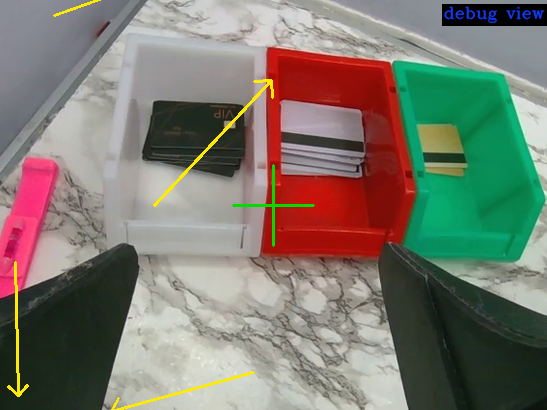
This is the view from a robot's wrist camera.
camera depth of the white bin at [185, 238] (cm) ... 33.3
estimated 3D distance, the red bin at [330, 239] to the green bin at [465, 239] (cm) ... 12.3
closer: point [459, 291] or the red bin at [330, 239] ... point [459, 291]
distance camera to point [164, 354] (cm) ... 33.0
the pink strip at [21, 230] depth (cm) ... 34.0
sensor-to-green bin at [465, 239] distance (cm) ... 36.5
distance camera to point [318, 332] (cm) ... 35.6
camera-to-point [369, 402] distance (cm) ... 33.9
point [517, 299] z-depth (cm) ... 39.8
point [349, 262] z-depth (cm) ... 38.7
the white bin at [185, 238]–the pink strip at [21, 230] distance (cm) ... 13.4
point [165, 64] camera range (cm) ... 38.4
